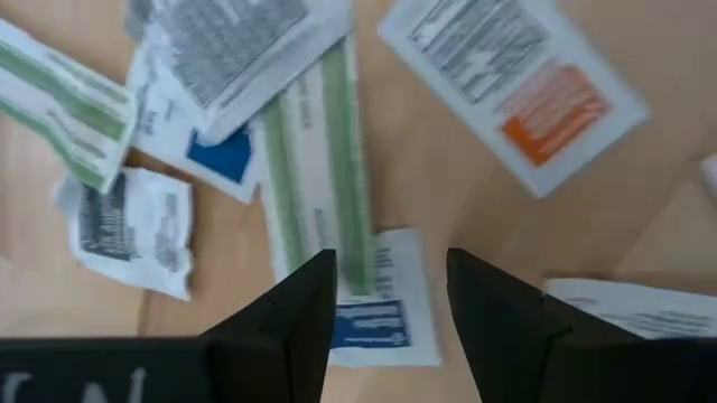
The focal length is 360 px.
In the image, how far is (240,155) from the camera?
110mm

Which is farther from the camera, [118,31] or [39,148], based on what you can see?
[39,148]

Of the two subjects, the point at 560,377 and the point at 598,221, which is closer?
the point at 560,377

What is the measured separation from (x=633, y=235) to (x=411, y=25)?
0.261ft

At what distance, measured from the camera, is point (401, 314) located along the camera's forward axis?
0.117m

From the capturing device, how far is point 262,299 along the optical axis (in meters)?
0.072

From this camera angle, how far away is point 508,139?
3.69 inches

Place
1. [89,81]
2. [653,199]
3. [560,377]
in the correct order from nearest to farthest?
[560,377]
[653,199]
[89,81]

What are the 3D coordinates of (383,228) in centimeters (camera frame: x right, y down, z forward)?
(0.7, 0.7, 10.9)

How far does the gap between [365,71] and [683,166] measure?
82 millimetres

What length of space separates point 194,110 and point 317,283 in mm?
67

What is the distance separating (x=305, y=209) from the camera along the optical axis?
0.111 meters

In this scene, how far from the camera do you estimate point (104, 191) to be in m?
0.122

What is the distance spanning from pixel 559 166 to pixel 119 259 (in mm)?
151

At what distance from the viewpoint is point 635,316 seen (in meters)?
0.099

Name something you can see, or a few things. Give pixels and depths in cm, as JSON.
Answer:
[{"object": "blue-print packet", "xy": [381, 316], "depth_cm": 11.8}]

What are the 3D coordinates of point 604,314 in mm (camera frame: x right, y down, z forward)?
(68, 31, 101)

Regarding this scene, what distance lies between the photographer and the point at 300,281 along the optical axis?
8.1 cm
